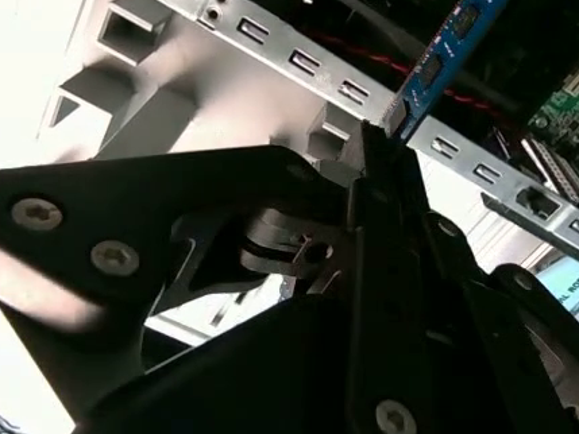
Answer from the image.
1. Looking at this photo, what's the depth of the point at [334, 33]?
208 mm.
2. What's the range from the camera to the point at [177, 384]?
68 mm.
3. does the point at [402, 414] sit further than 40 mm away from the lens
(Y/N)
Y.
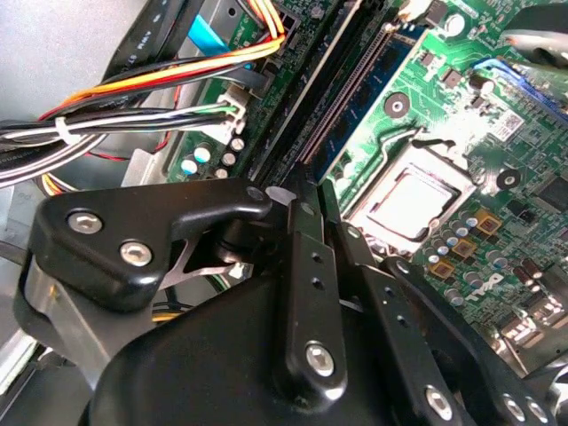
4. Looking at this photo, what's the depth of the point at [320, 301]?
81 mm.
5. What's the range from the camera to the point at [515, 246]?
203 mm.
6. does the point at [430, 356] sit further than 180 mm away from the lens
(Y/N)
N.
